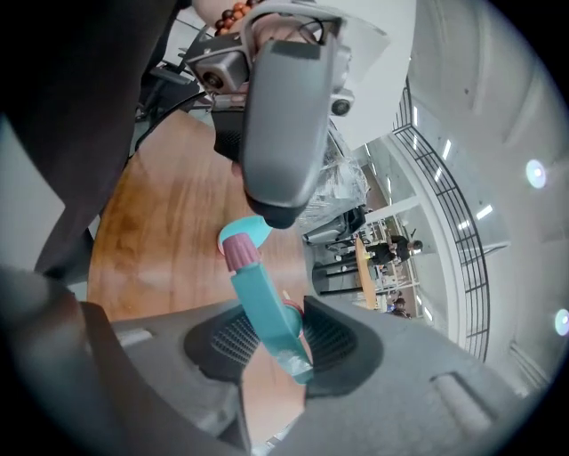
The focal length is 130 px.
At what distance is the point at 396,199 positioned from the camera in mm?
3882

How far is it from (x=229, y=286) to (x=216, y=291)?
3.3 centimetres

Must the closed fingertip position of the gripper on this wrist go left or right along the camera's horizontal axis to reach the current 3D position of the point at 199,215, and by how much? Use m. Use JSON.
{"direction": "left", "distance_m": 0.191}

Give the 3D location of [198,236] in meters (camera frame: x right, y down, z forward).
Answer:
(-0.190, 0.017, 0.262)

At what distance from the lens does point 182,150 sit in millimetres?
274

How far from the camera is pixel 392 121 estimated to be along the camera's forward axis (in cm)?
159.0

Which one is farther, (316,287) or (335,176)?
(316,287)

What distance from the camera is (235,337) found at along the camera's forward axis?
6.4cm

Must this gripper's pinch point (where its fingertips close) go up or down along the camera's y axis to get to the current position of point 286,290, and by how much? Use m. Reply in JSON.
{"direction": "down", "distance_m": 0.144}

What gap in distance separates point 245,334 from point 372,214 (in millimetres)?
3980

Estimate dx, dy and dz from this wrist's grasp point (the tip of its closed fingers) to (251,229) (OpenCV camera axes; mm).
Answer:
(-54, -52, 125)

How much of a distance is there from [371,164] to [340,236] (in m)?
4.771

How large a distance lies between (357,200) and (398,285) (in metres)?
3.293

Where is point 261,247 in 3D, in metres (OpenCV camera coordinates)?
(-0.070, 0.054, 0.383)

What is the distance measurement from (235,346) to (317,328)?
0.177 ft

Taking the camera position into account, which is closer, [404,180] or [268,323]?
[268,323]

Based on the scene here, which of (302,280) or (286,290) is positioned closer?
(286,290)

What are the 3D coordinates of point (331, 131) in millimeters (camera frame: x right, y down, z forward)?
(296, -639, 747)

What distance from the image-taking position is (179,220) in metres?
0.239

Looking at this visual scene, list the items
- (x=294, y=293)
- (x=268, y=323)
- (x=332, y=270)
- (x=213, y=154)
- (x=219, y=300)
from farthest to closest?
1. (x=332, y=270)
2. (x=294, y=293)
3. (x=213, y=154)
4. (x=219, y=300)
5. (x=268, y=323)

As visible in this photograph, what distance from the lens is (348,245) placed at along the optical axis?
2.303 m

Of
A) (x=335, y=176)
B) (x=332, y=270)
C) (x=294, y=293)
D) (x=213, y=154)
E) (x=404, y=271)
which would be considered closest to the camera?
(x=213, y=154)

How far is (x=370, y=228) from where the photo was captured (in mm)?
3457

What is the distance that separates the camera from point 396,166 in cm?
318.6

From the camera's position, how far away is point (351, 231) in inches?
63.27

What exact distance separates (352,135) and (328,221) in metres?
1.818

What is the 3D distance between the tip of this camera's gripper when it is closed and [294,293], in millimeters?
360
